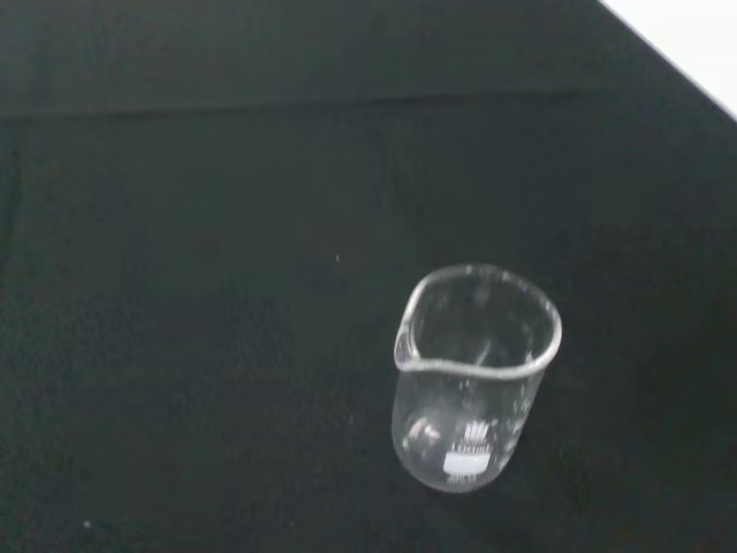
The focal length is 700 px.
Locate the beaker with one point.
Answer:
(473, 376)

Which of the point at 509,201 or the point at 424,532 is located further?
the point at 509,201

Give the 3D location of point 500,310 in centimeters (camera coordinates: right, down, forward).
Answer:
(4.9, 1.3, 26.9)

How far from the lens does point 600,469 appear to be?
293 mm

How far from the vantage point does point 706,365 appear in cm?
34.3

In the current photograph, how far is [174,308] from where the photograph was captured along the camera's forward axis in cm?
33.9

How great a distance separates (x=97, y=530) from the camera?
0.256 meters

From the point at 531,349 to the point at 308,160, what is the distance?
8.91 inches

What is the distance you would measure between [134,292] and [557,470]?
0.697 feet

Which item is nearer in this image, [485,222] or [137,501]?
[137,501]

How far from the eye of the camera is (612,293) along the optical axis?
37.5 cm

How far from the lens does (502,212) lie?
419mm

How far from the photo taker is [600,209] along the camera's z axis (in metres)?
0.431

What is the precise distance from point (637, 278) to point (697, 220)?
0.078 metres

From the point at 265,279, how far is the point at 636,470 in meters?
0.193

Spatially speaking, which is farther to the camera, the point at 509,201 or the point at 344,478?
the point at 509,201

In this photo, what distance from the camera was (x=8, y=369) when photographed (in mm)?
305

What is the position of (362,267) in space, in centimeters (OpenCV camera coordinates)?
(-0.5, -0.5, 37.2)
